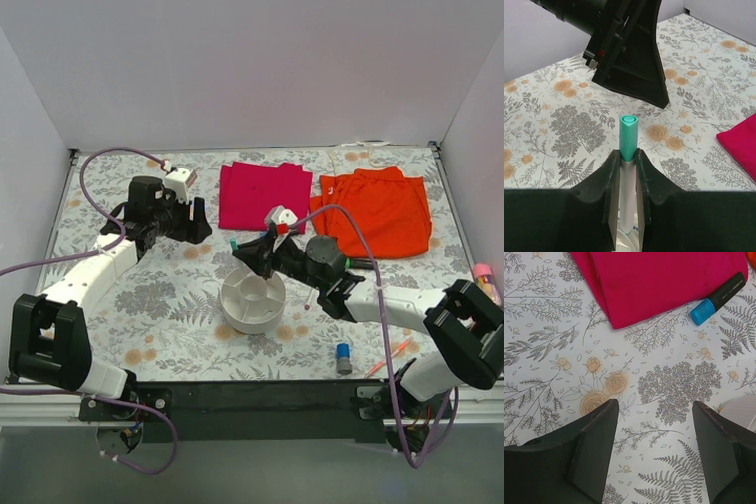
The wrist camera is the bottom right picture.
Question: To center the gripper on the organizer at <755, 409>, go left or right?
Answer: My answer: right.

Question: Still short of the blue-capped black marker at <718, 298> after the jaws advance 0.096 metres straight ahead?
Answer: Yes.

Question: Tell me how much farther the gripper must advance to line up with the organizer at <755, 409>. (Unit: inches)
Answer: Roughly 1.6 inches.

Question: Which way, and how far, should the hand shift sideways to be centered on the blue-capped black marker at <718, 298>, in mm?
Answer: About 92 millimetres right.

